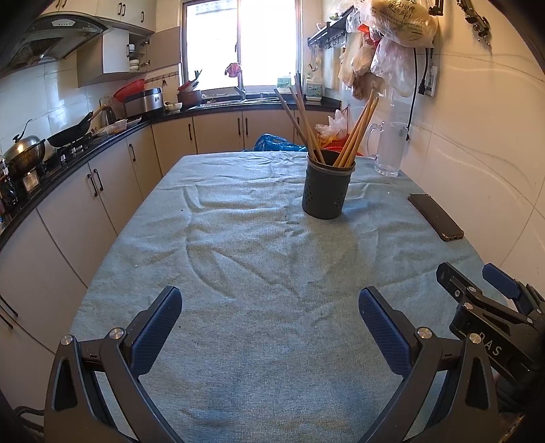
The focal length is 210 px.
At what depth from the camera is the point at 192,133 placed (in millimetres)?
1361

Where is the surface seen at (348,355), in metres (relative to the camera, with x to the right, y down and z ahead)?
(0.078, 0.130, 0.171)

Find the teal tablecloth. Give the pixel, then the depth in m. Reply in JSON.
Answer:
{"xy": [238, 256], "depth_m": 0.283}

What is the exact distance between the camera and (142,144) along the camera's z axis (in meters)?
1.196

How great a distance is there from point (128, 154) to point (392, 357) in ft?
4.784

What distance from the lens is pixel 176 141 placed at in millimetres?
1382

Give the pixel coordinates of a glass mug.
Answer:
(390,153)

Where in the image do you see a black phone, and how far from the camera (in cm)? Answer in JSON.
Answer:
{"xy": [436, 222], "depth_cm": 33.8}

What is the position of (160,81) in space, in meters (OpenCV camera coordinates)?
(-1.071, -1.403, 1.451)

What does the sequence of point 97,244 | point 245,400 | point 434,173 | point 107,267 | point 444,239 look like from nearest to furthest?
point 245,400, point 107,267, point 444,239, point 434,173, point 97,244

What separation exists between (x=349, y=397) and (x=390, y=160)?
1.869ft

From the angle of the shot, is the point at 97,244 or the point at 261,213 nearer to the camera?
the point at 261,213

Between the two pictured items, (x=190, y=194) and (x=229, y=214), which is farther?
(x=190, y=194)

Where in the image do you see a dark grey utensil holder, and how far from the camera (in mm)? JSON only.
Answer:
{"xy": [327, 191], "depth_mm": 318}

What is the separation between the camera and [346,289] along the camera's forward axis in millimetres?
239

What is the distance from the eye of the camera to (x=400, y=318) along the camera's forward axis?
7.4 cm

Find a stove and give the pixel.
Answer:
(64, 158)

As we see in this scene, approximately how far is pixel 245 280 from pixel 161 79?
7.096ft

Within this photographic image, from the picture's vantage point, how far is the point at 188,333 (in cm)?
18.9

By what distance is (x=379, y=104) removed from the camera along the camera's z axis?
0.786m

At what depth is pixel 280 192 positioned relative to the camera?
0.420 meters

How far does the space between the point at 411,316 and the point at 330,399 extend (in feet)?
0.466
